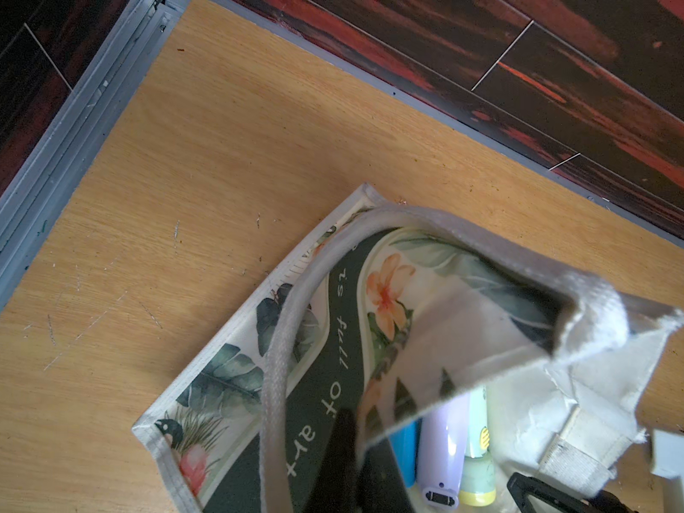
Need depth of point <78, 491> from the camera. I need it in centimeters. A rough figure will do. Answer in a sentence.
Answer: Point <78, 491> lies at roughly 24 cm from the camera.
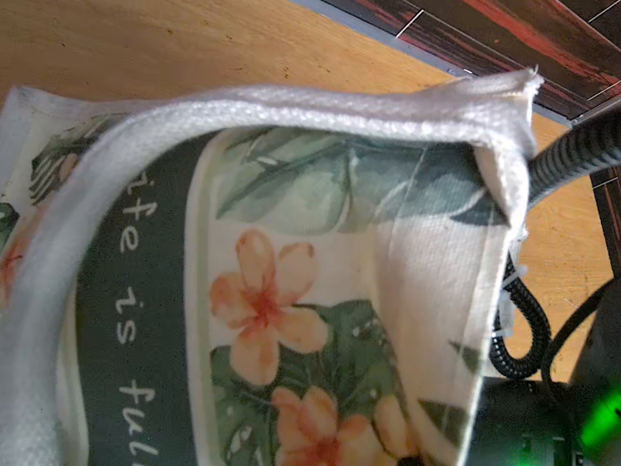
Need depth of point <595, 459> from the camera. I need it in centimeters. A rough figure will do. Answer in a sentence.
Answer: Point <595, 459> lies at roughly 14 cm from the camera.
